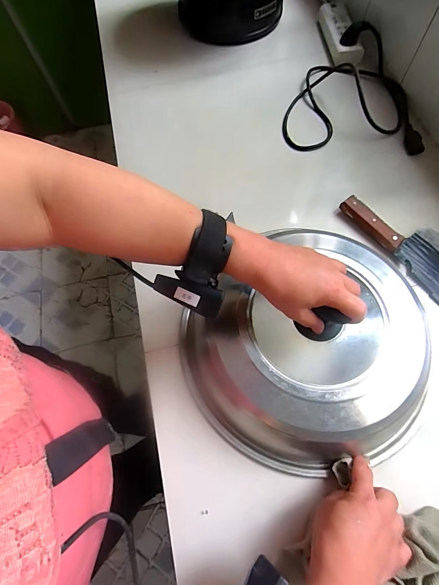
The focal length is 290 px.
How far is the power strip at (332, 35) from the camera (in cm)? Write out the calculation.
Endpoints: (330, 2), (353, 65)
Real size ≈ 16.0 cm
Apparent size = √((353 − 330)² + (65 − 2)²) = 67 px
Distance from the camera = focal length × real size / apparent size = 290 × 16.0 / 67 = 69.3 cm
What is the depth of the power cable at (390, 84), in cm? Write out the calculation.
Endpoints: (282, 135), (420, 135)
Real size ≈ 28.7 cm
Apparent size = 420 − 282 = 138 px
Distance from the camera = focal length × real size / apparent size = 290 × 28.7 / 138 = 60.3 cm
